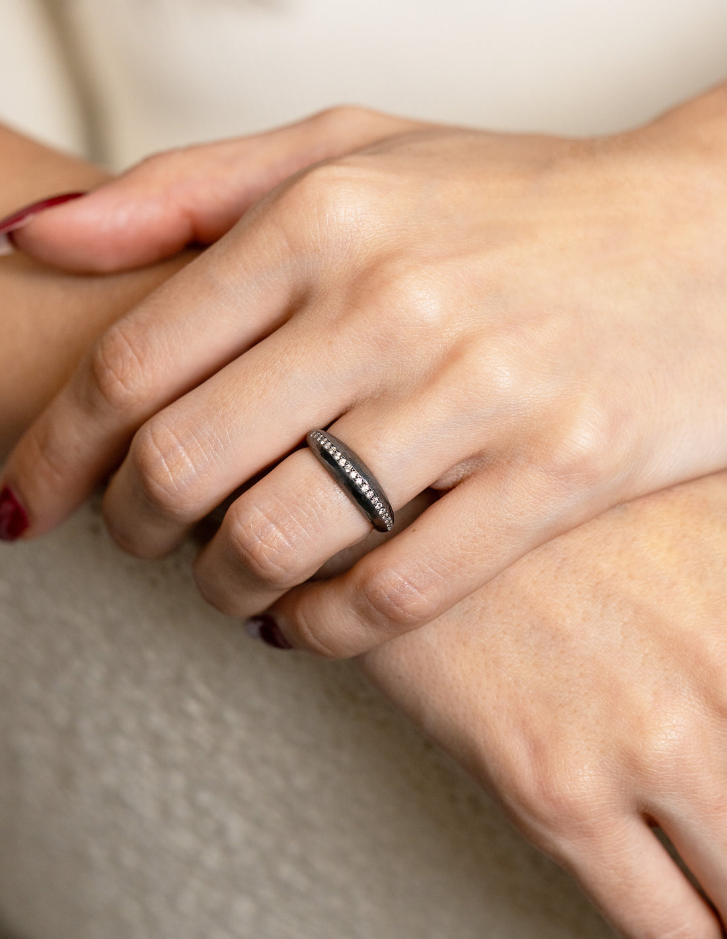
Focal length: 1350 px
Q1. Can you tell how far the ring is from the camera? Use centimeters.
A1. about 21.0 cm

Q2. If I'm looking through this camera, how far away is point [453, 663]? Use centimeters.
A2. about 22.4 cm

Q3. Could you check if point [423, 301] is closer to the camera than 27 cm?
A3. yes

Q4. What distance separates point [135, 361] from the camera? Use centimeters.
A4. about 22.2 cm

